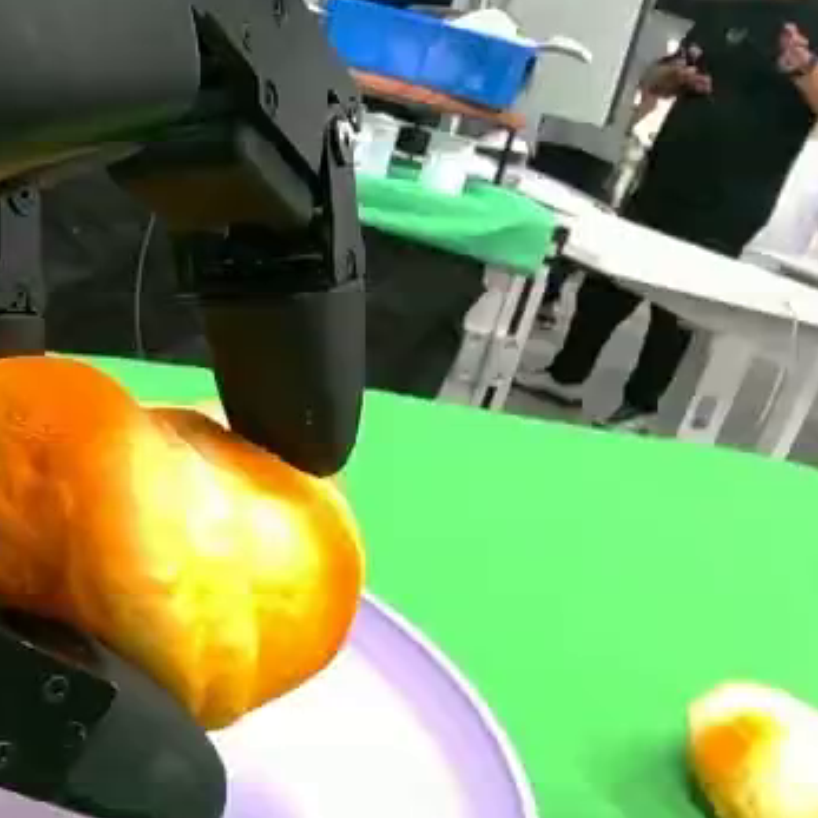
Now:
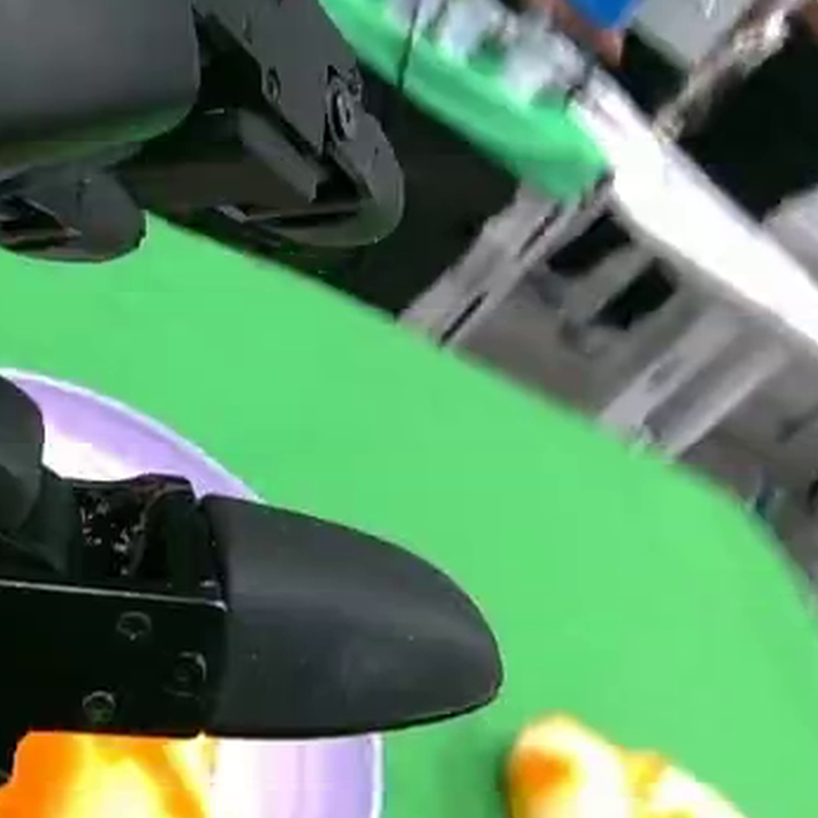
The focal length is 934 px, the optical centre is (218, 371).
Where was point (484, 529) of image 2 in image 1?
[564, 545]
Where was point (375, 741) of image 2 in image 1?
[510, 745]
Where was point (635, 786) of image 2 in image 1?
out of view
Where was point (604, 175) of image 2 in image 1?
[559, 229]
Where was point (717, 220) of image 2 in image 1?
[692, 254]
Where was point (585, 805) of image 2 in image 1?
[797, 759]
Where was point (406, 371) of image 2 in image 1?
[426, 430]
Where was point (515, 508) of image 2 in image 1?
[590, 520]
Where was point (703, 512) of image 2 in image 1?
[796, 486]
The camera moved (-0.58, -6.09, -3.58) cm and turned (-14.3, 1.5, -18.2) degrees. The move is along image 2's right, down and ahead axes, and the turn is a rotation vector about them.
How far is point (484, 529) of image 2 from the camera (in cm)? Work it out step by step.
Match in image 1: (564, 545)
Lens distortion: small
With the camera's turn undone = (564, 545) rotated by (14.3, -1.5, 18.2) degrees = (495, 405)
Parallax in y = 405 - 529 = -124 px
Pixels from centre = 405 - 371 = 34 px
Depth = (focal length * move down - pixels from centre * move ahead) / parallax = (934 * (-6.09) - 34 * (-3.58)) / (-124) = (-5688.06 - (-121.72)) / (-124) = -5566.34 / (-124) = 44.9 cm
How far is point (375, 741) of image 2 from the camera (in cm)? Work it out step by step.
Match in image 1: (510, 745)
Lens distortion: small
With the camera's turn undone = (510, 745) rotated by (14.3, -1.5, 18.2) degrees = (378, 558)
Parallax in y = 558 - 741 = -183 px
Pixels from centre = 558 - 371 = 187 px
Depth = (focal length * move down - pixels from centre * move ahead) / parallax = (934 * (-6.09) - 187 * (-3.58)) / (-183) = (-5688.06 - (-669.46)) / (-183) = -5018.6 / (-183) = 27.4 cm
